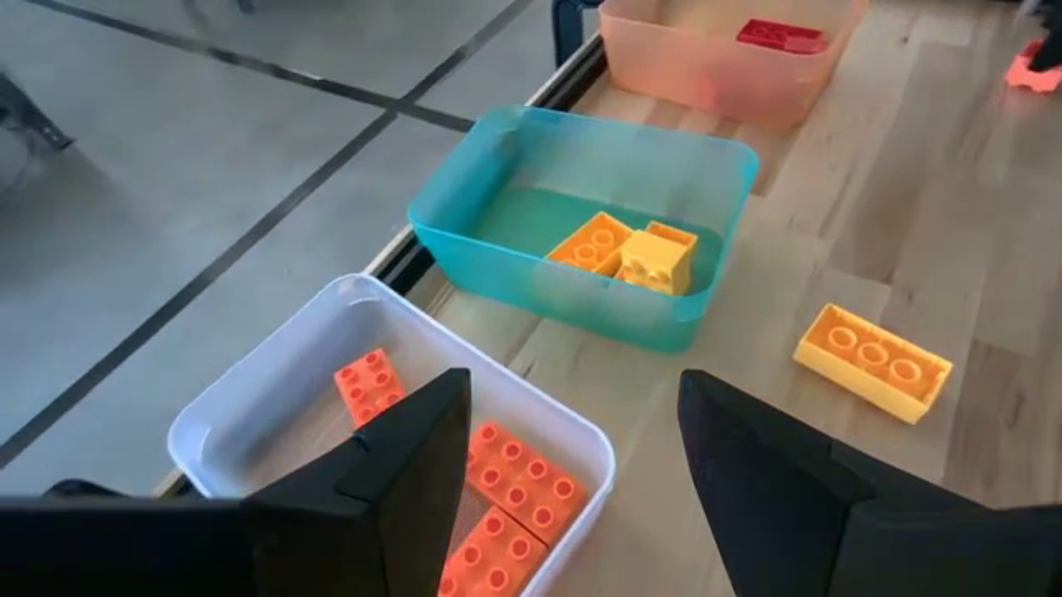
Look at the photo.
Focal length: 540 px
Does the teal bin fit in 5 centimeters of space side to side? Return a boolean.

False

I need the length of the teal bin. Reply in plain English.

19.6 centimeters, roughly.

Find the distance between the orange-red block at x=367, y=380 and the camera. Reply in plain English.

Somewhere near 30.9 centimeters.

